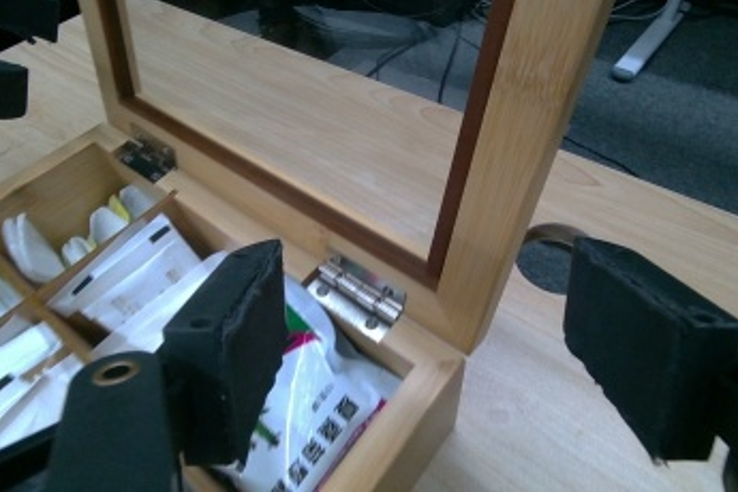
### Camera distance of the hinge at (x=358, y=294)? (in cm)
17.3 cm

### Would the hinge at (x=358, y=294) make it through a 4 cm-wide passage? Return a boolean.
True

